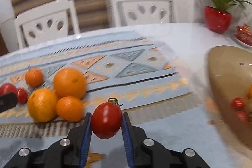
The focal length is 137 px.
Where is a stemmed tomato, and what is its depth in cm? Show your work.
Position in the image: (106, 120)
Opposite edges: (91, 118), (122, 118)
Apparent span = 122 − 91 = 31 px
Physical span ≈ 2.5 cm
Distance = focal length × physical span / apparent span = 137 × 2.5 / 31 = 11.0 cm
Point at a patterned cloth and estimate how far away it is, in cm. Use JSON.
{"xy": [128, 67], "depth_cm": 28.7}
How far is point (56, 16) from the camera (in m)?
0.647
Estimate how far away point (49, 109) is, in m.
0.188
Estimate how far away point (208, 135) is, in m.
0.138
